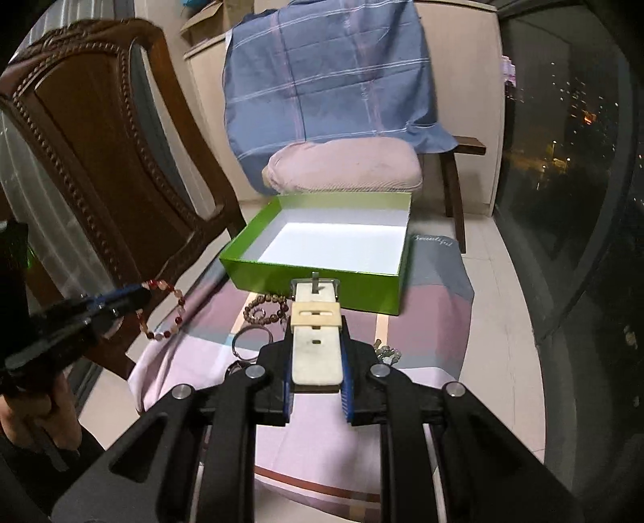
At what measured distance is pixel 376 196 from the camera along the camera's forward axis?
41.6 cm

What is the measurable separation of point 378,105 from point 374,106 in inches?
0.60

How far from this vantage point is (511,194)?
2.791 ft

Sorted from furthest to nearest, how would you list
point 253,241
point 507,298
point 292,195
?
1. point 507,298
2. point 292,195
3. point 253,241

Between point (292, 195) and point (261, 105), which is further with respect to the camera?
point (261, 105)

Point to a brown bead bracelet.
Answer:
[266, 310]

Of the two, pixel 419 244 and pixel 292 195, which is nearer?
pixel 419 244

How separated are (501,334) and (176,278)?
905 mm

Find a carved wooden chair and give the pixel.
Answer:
[101, 161]

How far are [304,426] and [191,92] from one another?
1523 mm

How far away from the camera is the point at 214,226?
17.05 inches

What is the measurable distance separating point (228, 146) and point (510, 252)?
155.3 cm

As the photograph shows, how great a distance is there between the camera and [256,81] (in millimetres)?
879

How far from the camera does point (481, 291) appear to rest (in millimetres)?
774

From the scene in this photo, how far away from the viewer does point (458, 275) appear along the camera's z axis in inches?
13.34

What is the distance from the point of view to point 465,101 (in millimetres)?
749

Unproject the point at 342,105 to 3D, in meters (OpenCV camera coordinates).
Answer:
(0.101, -0.658, 0.895)

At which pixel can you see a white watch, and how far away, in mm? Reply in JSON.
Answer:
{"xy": [316, 342], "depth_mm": 97}

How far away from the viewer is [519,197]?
2.550 ft

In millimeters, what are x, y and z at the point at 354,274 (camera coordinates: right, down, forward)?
(41, 15, 278)
